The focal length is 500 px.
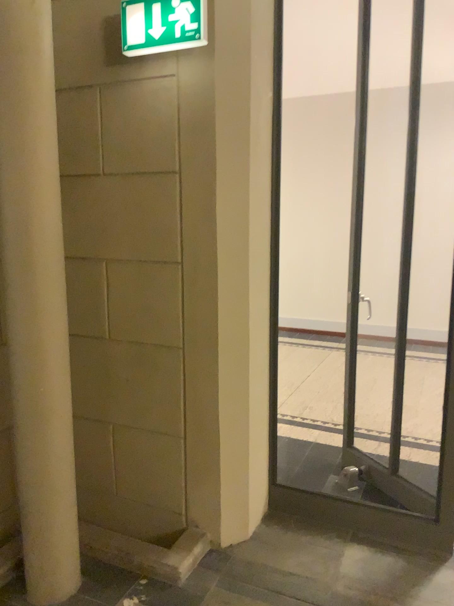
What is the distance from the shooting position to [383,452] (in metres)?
3.41

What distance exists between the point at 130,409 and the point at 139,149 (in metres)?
1.22

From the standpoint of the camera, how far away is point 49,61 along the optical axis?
175 centimetres

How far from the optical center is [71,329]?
8.24 ft

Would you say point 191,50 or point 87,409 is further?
point 87,409

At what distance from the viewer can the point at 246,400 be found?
2.30 metres

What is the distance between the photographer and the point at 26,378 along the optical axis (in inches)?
73.6

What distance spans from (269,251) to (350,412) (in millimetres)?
941

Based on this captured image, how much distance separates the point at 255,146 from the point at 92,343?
48.0 inches

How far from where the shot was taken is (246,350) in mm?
2275

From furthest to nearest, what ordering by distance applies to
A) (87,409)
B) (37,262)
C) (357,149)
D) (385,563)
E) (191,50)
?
(357,149) → (87,409) → (385,563) → (191,50) → (37,262)

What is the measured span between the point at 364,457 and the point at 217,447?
110 cm

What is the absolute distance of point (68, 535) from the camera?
2.01 m

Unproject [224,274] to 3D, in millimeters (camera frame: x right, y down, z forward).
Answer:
(-6, -94, 2172)

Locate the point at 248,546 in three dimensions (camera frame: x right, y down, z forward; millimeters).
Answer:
(104, 1166, 2342)

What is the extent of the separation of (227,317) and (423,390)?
2415 mm

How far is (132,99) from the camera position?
2201 millimetres

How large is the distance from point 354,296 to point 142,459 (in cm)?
152

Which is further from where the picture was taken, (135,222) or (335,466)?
(335,466)

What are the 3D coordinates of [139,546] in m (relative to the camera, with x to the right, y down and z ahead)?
(-0.39, 1.11, 2.24)

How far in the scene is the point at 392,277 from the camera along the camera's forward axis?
3.35m

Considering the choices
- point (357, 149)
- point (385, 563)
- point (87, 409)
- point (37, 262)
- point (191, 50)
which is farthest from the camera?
point (357, 149)

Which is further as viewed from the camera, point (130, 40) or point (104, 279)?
point (104, 279)
